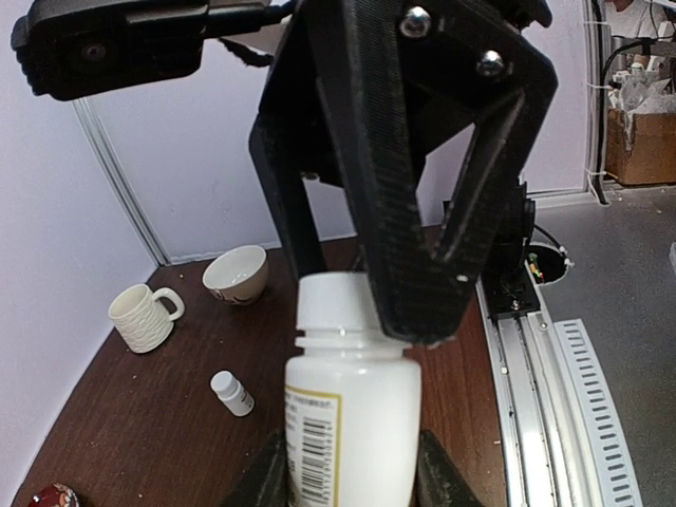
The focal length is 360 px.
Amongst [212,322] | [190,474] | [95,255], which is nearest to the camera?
[190,474]

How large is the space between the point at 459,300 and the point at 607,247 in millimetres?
558

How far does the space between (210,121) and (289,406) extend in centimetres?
68.8

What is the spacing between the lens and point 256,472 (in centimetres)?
6.8

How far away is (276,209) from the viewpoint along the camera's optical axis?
4.35 inches

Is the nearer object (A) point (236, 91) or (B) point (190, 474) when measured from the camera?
(B) point (190, 474)

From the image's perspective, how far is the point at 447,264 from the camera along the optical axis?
66mm

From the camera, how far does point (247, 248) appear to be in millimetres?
605

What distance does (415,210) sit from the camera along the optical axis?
0.207 feet

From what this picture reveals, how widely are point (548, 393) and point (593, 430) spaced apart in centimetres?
6.6

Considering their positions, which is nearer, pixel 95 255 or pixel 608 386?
pixel 608 386

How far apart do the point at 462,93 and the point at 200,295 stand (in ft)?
2.162

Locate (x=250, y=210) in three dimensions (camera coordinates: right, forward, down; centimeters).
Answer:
(-21.0, 74.6, -11.7)

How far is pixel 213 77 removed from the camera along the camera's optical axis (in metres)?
0.576

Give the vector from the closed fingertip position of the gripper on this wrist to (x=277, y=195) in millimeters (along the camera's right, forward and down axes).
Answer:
(-23, 16, -74)

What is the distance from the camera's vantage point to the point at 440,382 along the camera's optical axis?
0.377 meters

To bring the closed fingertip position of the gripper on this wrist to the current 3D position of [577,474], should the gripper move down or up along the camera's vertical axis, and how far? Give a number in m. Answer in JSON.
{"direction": "down", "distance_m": 0.142}

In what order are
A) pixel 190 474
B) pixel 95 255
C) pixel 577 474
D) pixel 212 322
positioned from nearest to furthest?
1. pixel 577 474
2. pixel 190 474
3. pixel 212 322
4. pixel 95 255

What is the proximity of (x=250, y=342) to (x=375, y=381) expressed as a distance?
1.552 feet

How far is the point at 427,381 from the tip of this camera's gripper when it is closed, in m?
0.316

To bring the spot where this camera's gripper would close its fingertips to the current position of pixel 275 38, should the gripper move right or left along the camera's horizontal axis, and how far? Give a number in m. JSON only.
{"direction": "left", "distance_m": 0.023}

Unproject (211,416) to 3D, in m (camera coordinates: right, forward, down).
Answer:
(-0.177, 0.412, 0.198)

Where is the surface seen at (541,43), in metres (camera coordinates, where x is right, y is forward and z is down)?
(0.327, 0.459, -0.372)

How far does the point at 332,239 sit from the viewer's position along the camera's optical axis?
68.5 centimetres

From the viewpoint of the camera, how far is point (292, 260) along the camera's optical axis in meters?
0.106

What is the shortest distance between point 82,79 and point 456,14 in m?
0.103

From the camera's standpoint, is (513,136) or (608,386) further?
(608,386)
